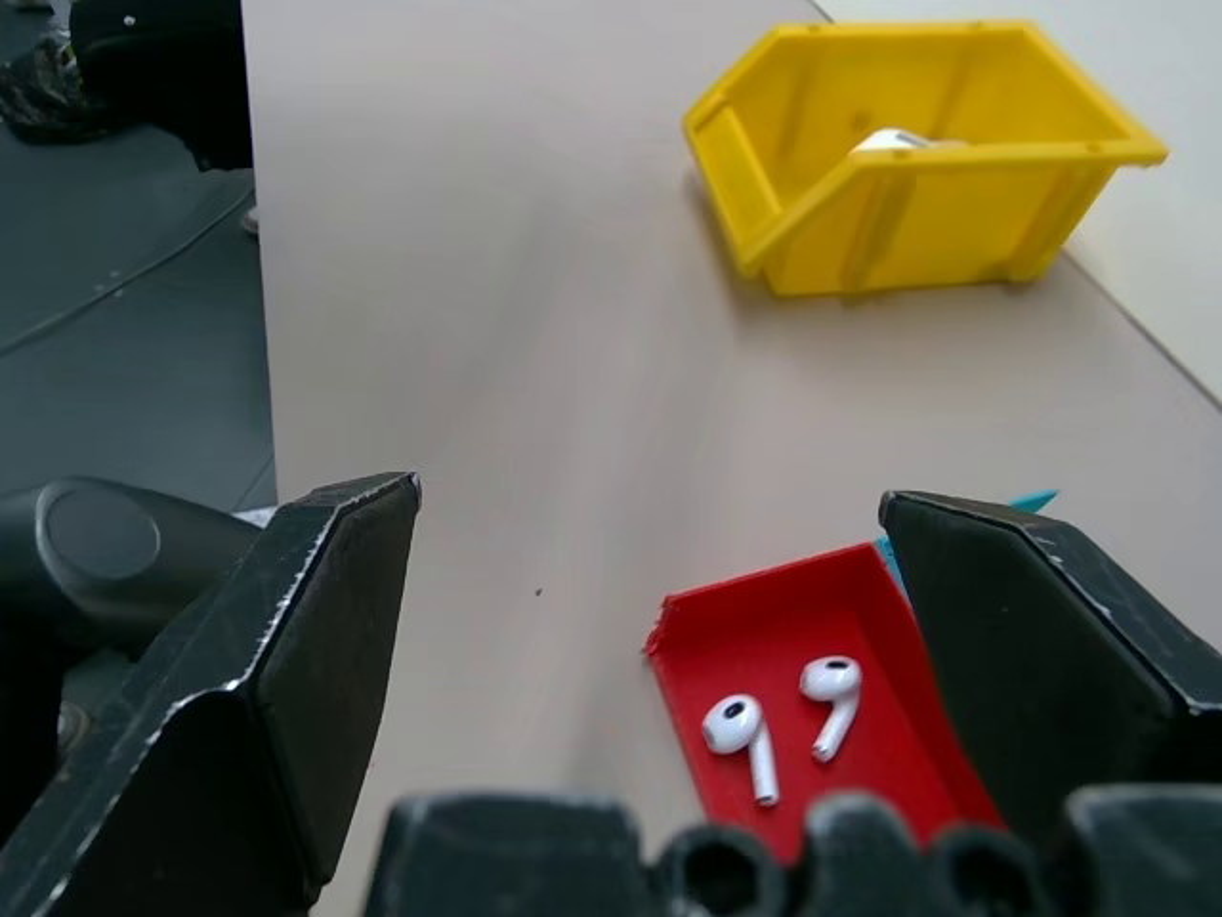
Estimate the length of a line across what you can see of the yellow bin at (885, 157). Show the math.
True span ≈ 19.5 cm
Edge pixels: (698, 160), (1166, 155)
Span in the image = √((1166 − 698)² + (160 − 155)²) = 468 px
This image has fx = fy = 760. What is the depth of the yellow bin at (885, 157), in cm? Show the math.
Distance = focal length × true span / span in the image = 760 × 19.5 / 468 = 31.7 cm
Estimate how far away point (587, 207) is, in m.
0.374
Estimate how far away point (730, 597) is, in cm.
22.2
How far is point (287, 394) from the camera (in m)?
0.291
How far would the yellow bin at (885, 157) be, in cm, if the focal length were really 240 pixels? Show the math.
Distance = focal length × true span / span in the image = 240 × 19.5 / 468 = 10.0 cm
